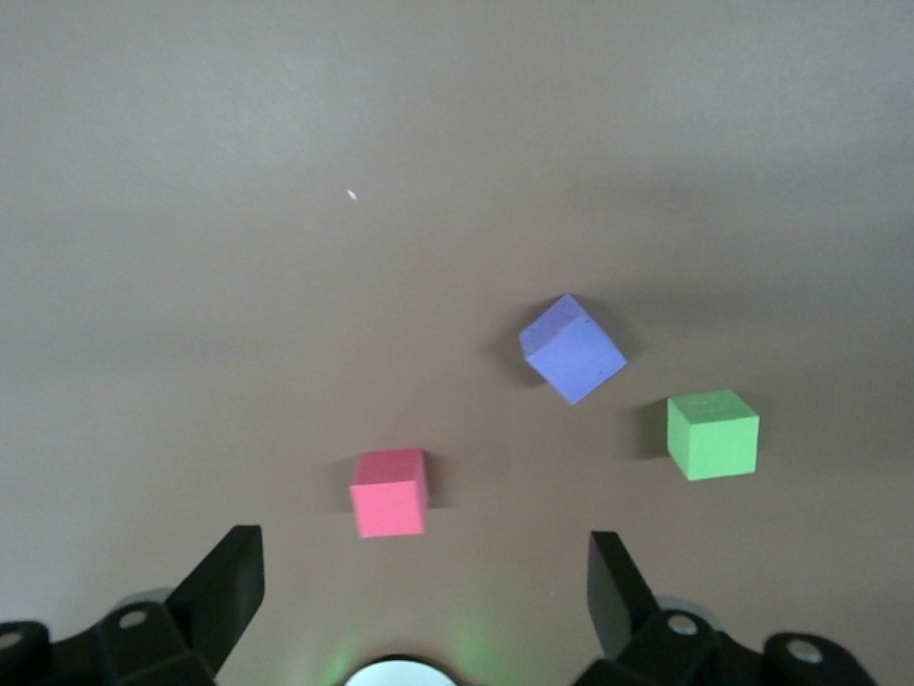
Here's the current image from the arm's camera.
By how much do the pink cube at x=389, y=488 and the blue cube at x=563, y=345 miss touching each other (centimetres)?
around 14.8 cm
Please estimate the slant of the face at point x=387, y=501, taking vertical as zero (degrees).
around 89 degrees
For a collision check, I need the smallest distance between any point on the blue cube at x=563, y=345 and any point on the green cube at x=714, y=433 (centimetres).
around 8.6 cm
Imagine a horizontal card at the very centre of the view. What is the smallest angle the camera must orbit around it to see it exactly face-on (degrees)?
around 20 degrees
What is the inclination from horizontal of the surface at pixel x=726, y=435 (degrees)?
around 3 degrees
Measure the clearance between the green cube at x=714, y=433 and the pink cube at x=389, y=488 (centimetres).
around 23.6 cm
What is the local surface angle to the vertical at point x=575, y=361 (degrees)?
around 87 degrees
